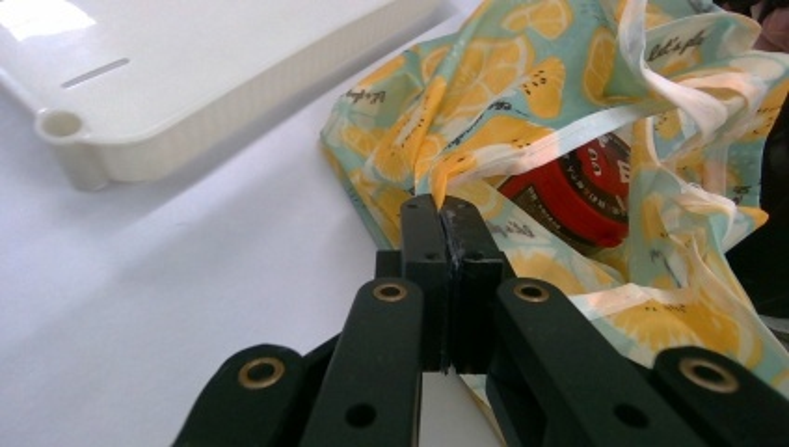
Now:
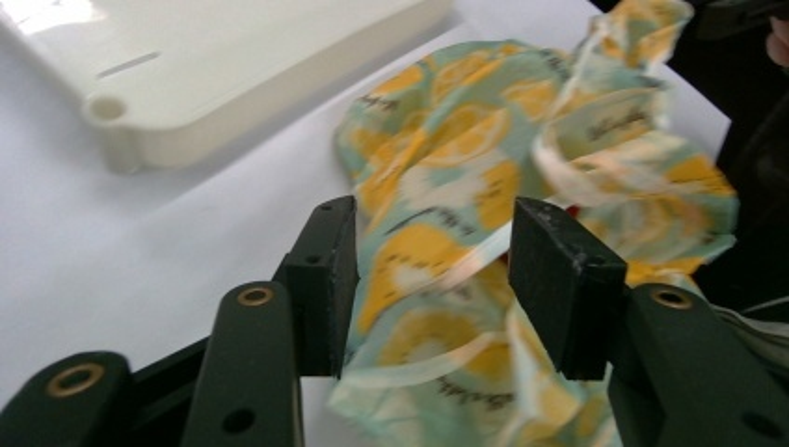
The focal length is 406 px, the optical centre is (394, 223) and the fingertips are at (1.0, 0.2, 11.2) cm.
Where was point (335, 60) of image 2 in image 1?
[317, 60]
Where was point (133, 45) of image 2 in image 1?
[102, 51]
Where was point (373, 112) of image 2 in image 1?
[361, 107]
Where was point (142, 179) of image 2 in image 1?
[111, 196]
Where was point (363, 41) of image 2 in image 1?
[345, 40]
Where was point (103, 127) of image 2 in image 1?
[58, 144]
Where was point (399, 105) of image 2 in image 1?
[388, 94]
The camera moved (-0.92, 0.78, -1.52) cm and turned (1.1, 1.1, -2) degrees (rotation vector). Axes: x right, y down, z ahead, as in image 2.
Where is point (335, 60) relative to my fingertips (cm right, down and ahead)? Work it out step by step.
Same point in image 1: (317, 60)
Lens distortion: small
Corrected for the turn = (317, 60) rotated by (-1.1, -1.1, 2) degrees = (315, 66)
Parallax in x = 315 - 335 = -20 px
Pixels from centre = 315 - 394 = -79 px
Depth = (focal length * move right - pixels from centre * move ahead) / parallax = (406 * (-0.92) - (-79) * (-1.52)) / (-20) = (-373.52 - 120.08) / (-20) = -493.6 / (-20) = 24.7 cm
Right of the camera = (x - centre x) * depth / focal length = (335 - 394) * 24.7 / 406 = -3.6 cm
Down from the camera = (y - centre y) * depth / focal length = (60 - 223) * 24.7 / 406 = -9.9 cm
Offset = (right, down, depth) - fingertips = (-3.6, -9.9, 24.7) - (1.0, 0.2, 11.2) = (-4.6, -10.1, 13.5) cm
Is that point where the fingertips would close? no
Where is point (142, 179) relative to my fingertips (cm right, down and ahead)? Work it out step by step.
Same point in image 1: (111, 196)
Lens distortion: small
Corrected for the turn = (111, 196) rotated by (-1.1, -1.1, 2) degrees = (101, 193)
Parallax in x = 101 - 142 = -41 px
Pixels from centre = 101 - 394 = -293 px
Depth = (focal length * move right - pixels from centre * move ahead) / parallax = (406 * (-0.92) - (-293) * (-1.52)) / (-41) = (-373.52 - 445.36) / (-41) = -818.88 / (-41) = 20.0 cm
Right of the camera ≈ -12.6 cm
Down from the camera ≈ -2.2 cm
Offset = (right, down, depth) - fingertips = (-12.6, -2.2, 20.0) - (1.0, 0.2, 11.2) = (-13.6, -2.4, 8.8) cm
Is that point where the fingertips would close? no
